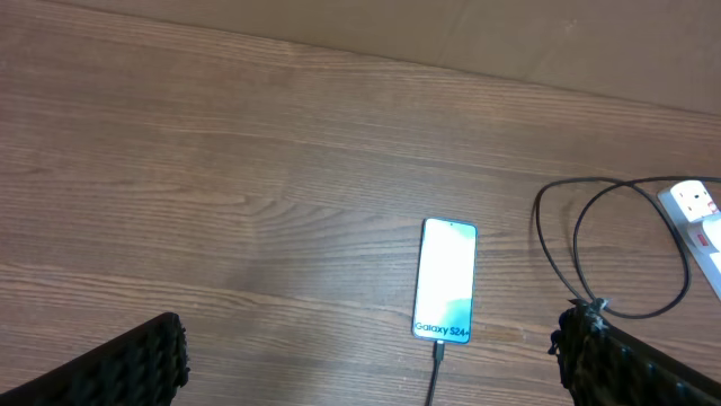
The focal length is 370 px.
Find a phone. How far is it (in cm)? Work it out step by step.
Position in the image: (446, 264)
Edges: (440, 340), (453, 220)
Span in pixels = sqrt((453 - 440)^2 + (340 - 220)^2) = 121 px
Real span: about 15.9 cm
Distance from the camera = focal length * real span / span in pixels = 370 * 15.9 / 121 = 48.6 cm
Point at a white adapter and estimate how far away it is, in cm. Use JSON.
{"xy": [687, 201], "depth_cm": 53.1}
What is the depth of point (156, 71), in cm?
52.7
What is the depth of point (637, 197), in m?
0.560
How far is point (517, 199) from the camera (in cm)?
53.7
